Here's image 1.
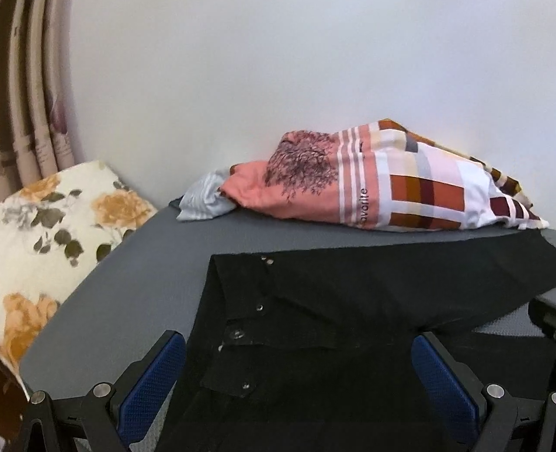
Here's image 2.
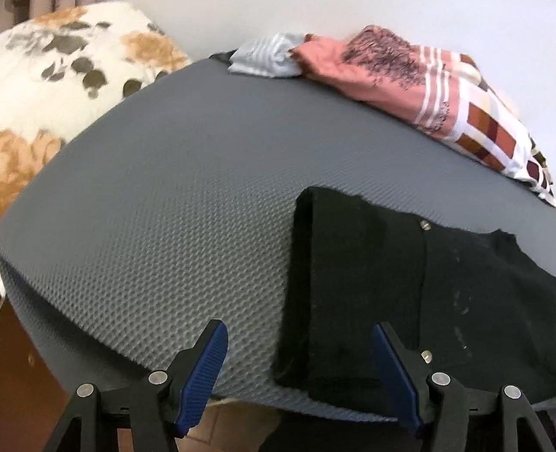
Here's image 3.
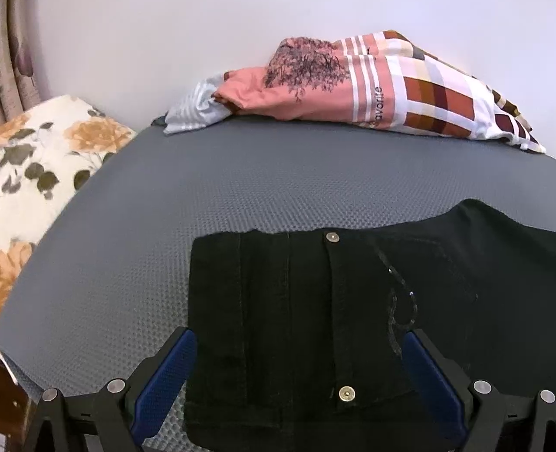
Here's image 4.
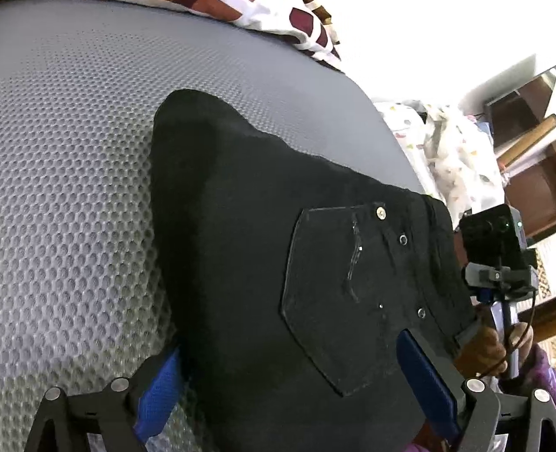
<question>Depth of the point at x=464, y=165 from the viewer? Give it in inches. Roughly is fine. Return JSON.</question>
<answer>{"estimate_in": 28}</answer>
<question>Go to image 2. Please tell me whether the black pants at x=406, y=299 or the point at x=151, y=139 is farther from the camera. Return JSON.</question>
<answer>{"estimate": "point at x=151, y=139"}</answer>
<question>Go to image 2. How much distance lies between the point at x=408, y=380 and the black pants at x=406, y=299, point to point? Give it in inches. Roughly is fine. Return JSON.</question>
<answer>{"estimate_in": 5}</answer>
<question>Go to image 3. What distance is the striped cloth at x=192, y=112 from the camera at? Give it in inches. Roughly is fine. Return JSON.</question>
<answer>{"estimate_in": 20}</answer>
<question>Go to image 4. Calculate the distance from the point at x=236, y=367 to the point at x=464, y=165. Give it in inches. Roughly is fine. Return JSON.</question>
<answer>{"estimate_in": 36}</answer>
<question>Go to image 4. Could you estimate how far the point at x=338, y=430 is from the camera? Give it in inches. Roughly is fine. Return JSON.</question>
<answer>{"estimate_in": 4}</answer>
